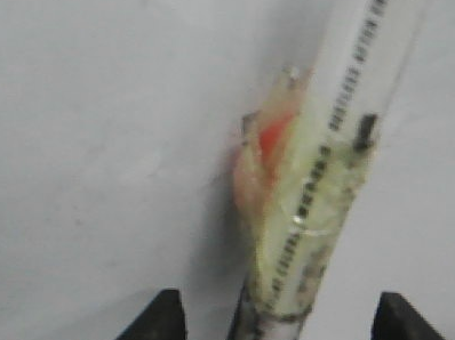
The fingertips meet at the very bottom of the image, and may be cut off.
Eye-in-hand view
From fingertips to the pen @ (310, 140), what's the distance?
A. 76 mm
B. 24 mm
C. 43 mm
C. 43 mm
